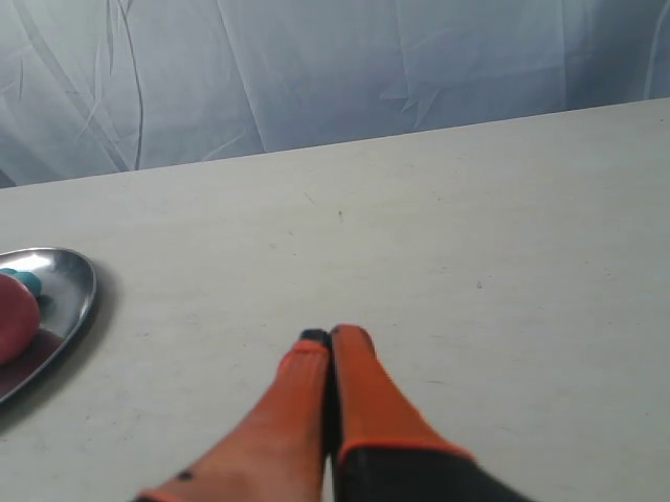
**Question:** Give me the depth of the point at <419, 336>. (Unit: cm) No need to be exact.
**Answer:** 40 centimeters.

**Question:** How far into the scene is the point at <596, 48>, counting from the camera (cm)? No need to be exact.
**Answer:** 76 centimeters.

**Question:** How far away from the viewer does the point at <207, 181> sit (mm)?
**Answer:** 685 millimeters.

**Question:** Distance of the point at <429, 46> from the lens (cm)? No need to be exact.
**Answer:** 76 centimeters.

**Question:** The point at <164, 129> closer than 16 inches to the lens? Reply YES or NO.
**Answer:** NO.

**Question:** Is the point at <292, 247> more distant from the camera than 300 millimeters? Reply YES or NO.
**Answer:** YES.

